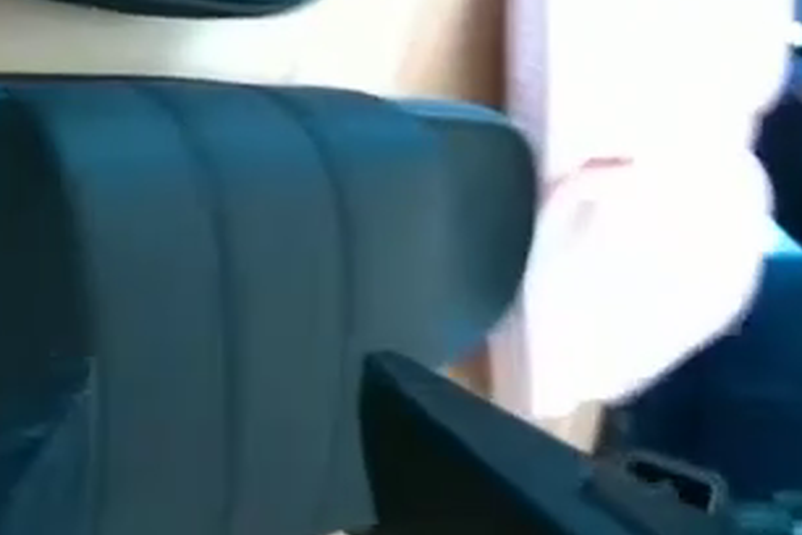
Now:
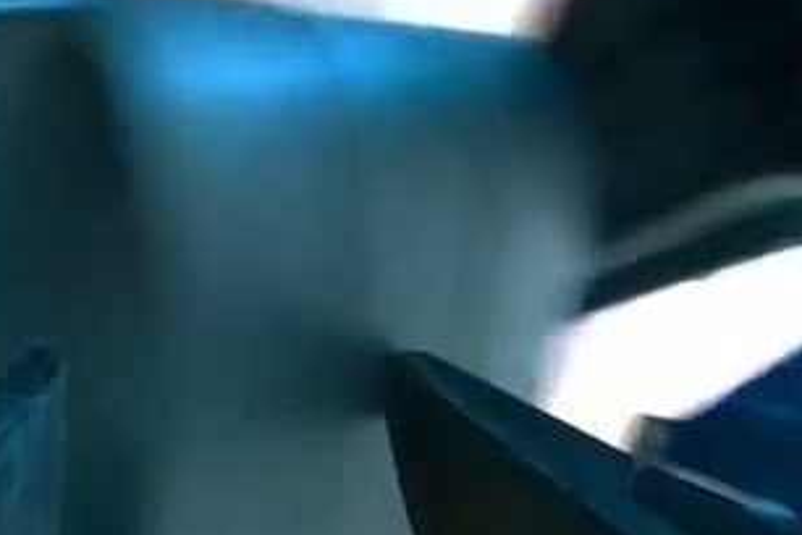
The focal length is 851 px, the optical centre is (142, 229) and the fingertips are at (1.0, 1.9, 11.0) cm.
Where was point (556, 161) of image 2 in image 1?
[420, 184]
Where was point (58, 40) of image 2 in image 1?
[0, 122]
